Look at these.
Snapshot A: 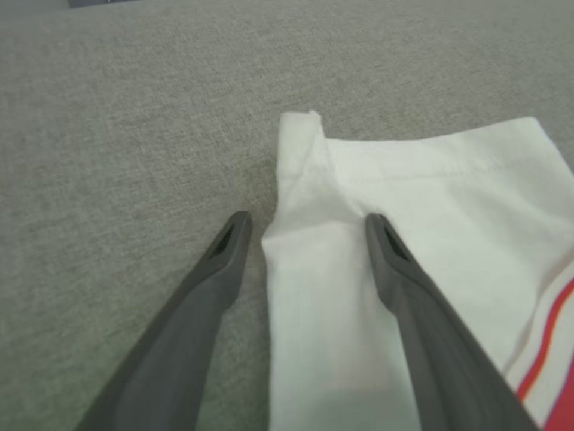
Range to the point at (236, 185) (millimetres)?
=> 102 mm.
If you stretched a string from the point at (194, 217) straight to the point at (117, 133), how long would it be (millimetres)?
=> 41 mm.
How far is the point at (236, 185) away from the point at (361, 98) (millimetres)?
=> 75 mm.
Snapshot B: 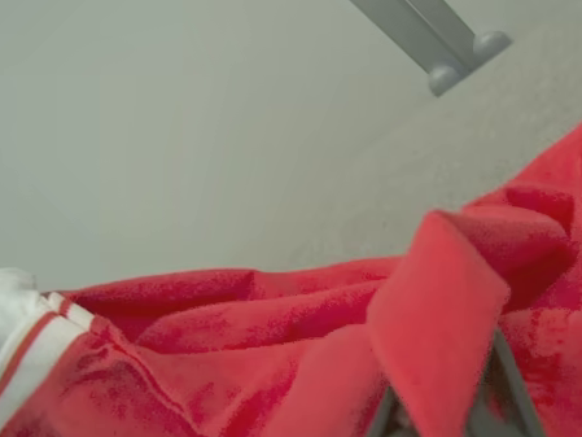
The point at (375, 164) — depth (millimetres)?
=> 443 mm.
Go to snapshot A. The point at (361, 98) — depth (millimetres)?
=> 133 mm.
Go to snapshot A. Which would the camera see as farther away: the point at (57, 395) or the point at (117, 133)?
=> The point at (117, 133).
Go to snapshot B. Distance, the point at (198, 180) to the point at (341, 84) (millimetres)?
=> 280 mm.
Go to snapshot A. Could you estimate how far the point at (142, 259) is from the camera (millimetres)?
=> 86 mm.
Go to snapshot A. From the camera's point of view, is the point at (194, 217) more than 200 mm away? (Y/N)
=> N.
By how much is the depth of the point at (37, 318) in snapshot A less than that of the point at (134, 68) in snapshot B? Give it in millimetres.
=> 749 mm.
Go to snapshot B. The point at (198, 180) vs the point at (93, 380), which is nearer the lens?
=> The point at (93, 380).
